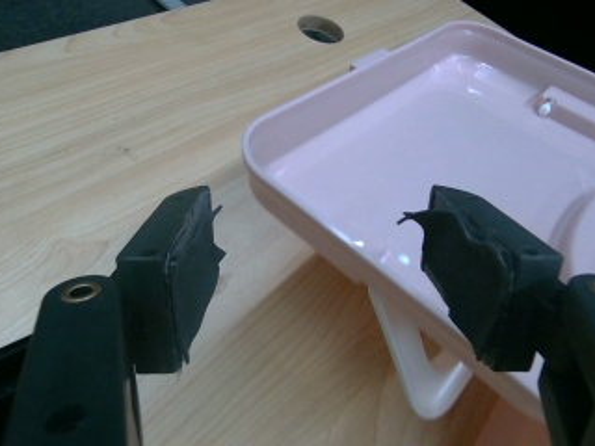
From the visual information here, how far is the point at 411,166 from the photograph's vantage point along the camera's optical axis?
0.229 m

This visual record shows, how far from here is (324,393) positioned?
213 mm

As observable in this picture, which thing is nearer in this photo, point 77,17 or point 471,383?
point 471,383

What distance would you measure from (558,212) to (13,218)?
305mm

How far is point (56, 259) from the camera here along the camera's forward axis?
21.8 centimetres

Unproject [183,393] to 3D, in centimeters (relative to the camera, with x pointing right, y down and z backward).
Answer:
(-5.6, 8.4, -19.7)

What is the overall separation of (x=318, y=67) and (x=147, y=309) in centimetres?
34.3

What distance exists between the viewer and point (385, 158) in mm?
229

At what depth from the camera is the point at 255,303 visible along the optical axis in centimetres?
23.2

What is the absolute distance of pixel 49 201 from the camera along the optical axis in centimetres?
23.6

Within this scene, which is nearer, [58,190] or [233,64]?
[58,190]

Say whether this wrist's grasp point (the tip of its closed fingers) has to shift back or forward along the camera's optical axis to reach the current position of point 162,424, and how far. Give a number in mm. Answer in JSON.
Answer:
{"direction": "forward", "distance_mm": 73}

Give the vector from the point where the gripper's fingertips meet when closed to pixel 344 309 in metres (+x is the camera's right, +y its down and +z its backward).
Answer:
(0.020, 0.044, -0.130)

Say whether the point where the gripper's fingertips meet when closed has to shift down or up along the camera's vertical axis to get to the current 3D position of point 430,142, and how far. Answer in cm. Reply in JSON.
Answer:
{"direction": "up", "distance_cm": 5.6}

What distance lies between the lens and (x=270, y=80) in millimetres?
347

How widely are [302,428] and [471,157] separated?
0.587 ft

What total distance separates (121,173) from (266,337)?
140 millimetres

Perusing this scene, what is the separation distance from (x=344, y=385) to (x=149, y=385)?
0.331 ft

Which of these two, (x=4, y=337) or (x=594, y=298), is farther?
(x=4, y=337)

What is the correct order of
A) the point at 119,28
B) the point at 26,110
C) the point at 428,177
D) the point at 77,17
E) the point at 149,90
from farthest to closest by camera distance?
the point at 77,17 → the point at 119,28 → the point at 149,90 → the point at 26,110 → the point at 428,177

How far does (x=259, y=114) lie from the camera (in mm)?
320

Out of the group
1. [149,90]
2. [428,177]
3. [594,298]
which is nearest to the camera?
[594,298]

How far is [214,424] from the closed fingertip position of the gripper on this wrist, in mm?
129

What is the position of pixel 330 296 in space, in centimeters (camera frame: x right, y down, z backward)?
(2.0, 4.5, -24.6)

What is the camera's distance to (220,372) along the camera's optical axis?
0.677 feet

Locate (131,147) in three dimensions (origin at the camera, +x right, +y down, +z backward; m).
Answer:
(-0.113, -0.051, -0.271)

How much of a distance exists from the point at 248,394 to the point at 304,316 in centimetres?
5.3
